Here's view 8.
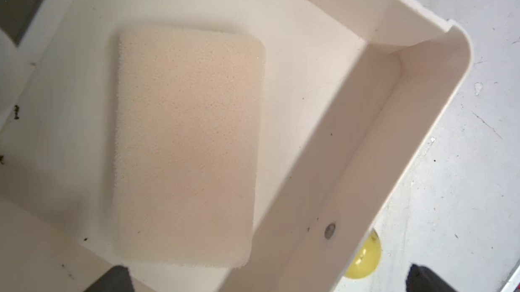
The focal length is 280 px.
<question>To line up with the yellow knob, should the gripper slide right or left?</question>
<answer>Right.</answer>
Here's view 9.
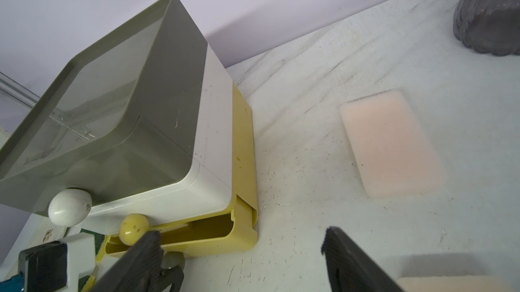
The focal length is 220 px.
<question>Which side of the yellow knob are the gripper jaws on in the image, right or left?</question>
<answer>Right.</answer>
